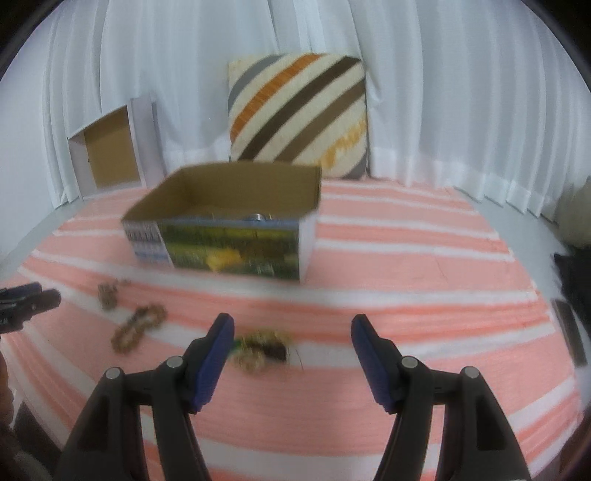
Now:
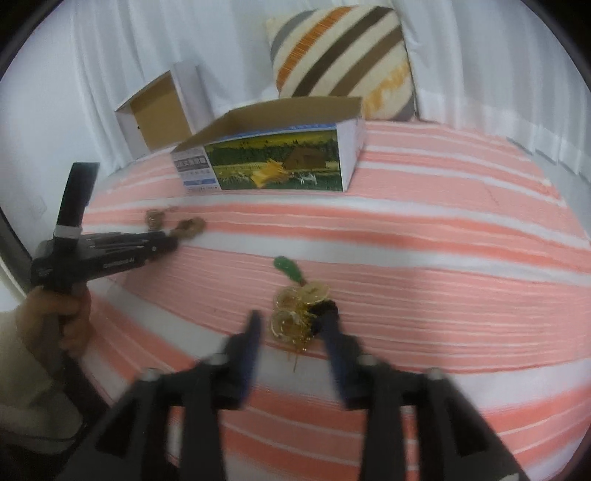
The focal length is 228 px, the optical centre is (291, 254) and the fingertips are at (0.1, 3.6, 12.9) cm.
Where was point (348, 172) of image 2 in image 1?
[305, 264]
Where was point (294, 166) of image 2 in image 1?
[252, 257]
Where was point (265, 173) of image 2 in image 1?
[220, 258]
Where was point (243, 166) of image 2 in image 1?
[198, 248]
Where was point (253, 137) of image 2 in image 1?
[210, 225]
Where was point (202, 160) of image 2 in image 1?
[155, 236]
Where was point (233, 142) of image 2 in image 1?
[189, 226]
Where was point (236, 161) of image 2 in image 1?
[190, 243]
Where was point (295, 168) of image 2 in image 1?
[252, 258]
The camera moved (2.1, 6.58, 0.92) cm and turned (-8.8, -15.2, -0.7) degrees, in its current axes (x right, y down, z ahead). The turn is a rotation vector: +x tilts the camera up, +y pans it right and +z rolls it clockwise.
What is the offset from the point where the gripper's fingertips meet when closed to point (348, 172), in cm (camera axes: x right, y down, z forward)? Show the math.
Same point in image 1: (305, 264)
Lens distortion: too large to triangulate
Estimated depth: about 25.4 cm
Right of the camera: about 6.8 cm
Down from the camera: about -9.7 cm
From the fingertips = (right, down, depth) - fingertips = (6.8, -9.7, 25.4) - (0.1, 3.6, 12.9) = (6.7, -13.3, 12.5) cm
Between the fingers? no
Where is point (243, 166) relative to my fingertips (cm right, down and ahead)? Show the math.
Same point in image 1: (198, 248)
Lens distortion: too large to triangulate
Estimated depth: about 27.7 cm
Right of the camera: about -6.2 cm
Down from the camera: about -11.4 cm
From the fingertips = (right, down, depth) - fingertips = (-6.2, -11.4, 27.7) - (0.1, 3.6, 12.9) = (-6.3, -15.0, 14.8) cm
Between the fingers? no
